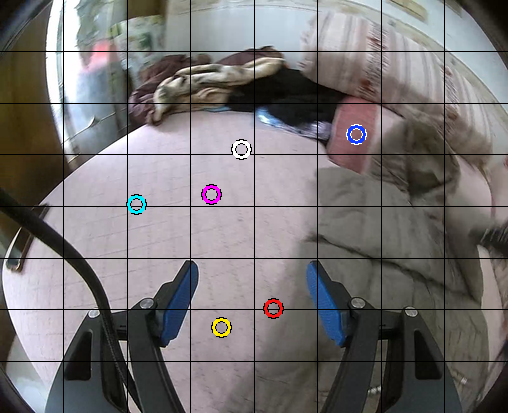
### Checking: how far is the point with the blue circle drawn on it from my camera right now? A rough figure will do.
18 inches

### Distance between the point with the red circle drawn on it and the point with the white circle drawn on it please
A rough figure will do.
14 inches

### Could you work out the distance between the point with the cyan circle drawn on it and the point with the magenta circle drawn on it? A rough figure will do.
5 inches

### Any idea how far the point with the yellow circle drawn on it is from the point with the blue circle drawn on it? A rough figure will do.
22 inches

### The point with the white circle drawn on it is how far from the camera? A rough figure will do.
17 inches

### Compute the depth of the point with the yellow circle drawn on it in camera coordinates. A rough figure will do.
7 inches

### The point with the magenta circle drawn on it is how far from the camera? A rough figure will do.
13 inches

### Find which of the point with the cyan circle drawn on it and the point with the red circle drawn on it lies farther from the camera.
The point with the cyan circle drawn on it

